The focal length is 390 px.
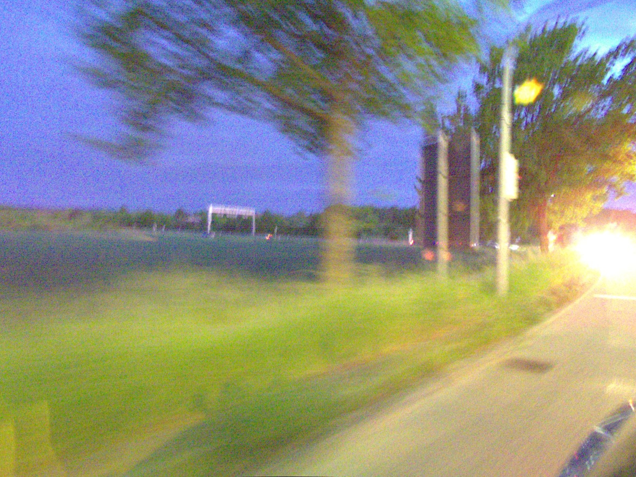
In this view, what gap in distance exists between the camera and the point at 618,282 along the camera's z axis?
14.9m

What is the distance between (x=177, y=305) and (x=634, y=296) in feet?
46.6

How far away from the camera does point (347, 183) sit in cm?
612

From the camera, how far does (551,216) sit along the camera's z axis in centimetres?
2324

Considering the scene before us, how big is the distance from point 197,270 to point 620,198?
3169cm

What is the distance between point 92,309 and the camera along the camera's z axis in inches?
527

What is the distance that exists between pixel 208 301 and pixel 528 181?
656 inches

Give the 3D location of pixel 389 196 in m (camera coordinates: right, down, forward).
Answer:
(1.06, -0.61, 6.03)

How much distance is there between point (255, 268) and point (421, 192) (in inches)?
836

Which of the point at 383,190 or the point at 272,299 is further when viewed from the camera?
the point at 272,299

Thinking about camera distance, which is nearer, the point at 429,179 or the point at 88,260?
the point at 429,179

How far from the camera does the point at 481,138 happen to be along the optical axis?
19443 millimetres

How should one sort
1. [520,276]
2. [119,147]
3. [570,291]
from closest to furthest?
[119,147]
[520,276]
[570,291]

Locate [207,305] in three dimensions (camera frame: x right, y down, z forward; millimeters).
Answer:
(-4005, 2345, 14045)

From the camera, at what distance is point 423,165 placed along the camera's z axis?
36.0 ft

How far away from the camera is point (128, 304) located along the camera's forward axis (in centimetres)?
1452

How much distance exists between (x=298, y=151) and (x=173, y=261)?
29.3m

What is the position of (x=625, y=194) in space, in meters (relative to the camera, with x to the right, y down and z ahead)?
(22.78, -3.20, 31.11)

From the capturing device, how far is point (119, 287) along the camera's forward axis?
18.3 metres

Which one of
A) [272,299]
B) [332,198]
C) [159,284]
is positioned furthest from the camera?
[159,284]

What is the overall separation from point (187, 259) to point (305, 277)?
18.7 m

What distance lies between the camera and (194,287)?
1913 cm

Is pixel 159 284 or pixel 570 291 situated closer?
pixel 570 291
